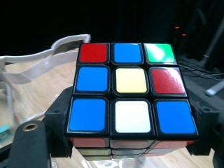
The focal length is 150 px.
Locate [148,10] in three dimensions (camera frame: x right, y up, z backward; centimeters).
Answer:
(36.1, 73.3, -152.0)

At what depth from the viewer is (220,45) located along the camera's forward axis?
169.3cm

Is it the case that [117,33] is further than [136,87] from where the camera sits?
Yes

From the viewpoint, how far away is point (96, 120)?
0.06 metres

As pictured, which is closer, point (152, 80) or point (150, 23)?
point (152, 80)

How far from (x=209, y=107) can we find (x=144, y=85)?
0.097 feet

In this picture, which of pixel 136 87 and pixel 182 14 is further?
pixel 182 14

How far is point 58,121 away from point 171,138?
46 mm

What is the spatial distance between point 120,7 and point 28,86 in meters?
1.30

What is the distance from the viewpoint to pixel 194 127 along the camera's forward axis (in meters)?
0.06

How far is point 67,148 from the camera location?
0.07m

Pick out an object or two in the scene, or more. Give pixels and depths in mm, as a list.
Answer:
- scrambled puzzle cube [131, 92]: 68 mm

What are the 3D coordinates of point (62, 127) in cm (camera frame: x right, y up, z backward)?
(-2.1, -1.9, -6.5)

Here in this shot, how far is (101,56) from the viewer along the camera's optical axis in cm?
7.9

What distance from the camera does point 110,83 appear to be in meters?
0.07

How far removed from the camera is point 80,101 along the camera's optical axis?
66 millimetres

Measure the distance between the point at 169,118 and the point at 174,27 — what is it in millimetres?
1933

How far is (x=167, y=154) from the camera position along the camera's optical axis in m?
0.34
